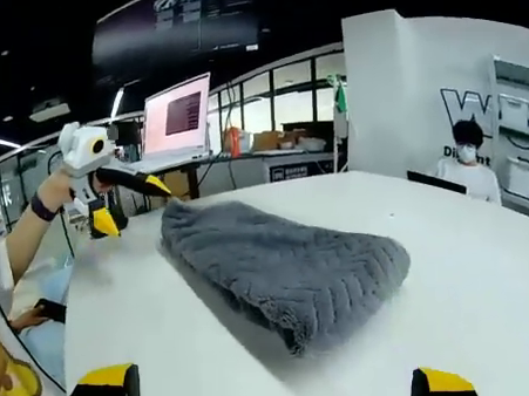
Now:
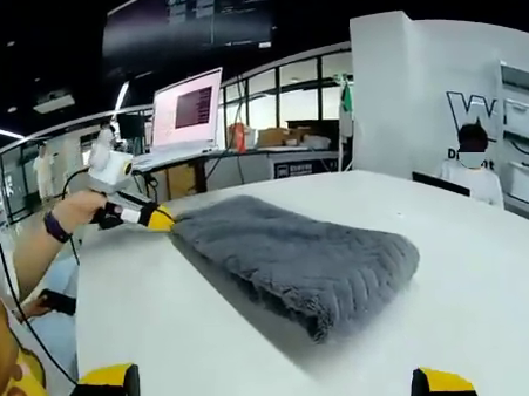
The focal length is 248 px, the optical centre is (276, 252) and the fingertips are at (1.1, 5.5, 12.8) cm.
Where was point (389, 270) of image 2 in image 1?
[375, 278]
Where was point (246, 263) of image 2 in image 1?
[227, 272]
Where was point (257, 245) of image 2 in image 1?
[242, 253]
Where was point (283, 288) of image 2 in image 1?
[260, 299]
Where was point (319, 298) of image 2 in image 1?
[296, 310]
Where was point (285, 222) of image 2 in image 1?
[272, 227]
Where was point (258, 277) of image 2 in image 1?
[238, 287]
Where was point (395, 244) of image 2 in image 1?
[384, 249]
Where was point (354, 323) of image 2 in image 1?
[334, 337]
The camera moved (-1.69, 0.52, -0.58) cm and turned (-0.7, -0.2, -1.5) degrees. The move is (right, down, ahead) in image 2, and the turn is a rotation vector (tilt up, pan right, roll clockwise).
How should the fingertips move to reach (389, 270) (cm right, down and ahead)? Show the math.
Match in image 1: (375, 278)
Lens distortion: too large to triangulate
Depth ≈ 21.4 cm
Right of the camera ≈ 10.5 cm
Down from the camera ≈ 1.8 cm
From the fingertips = (right, down, depth) − fingertips = (10.5, 1.8, 21.4) − (1.1, 5.5, 12.8) = (9.4, -3.7, 8.6) cm
Between the fingers? no
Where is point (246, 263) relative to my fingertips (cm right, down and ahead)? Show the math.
Match in image 1: (227, 272)
Lens distortion: small
Without the rotation = (227, 272) rotated by (0.7, 0.2, 1.5) degrees = (227, 268)
Shift in x = 227 − 246 = -19 px
Pixels from centre = 227 − 276 = -49 px
Depth = (focal length × move right − pixels from centre × move ahead) / shift = (248 × (-1.69) − (-49) × (-0.58)) / (-19) = (-419.12 − 28.42) / (-19) = -447.54 / (-19) = 23.6 cm
Right of the camera = (x − centre x) × depth / focal length = (246 − 276) × 23.6 / 248 = -2.9 cm
Down from the camera = (y − centre y) × depth / focal length = (263 − 252) × 23.6 / 248 = 1.0 cm
From the fingertips = (right, down, depth) − fingertips = (-2.9, 1.0, 23.6) − (1.1, 5.5, 12.8) = (-4.0, -4.5, 10.8) cm
Between the fingers? no
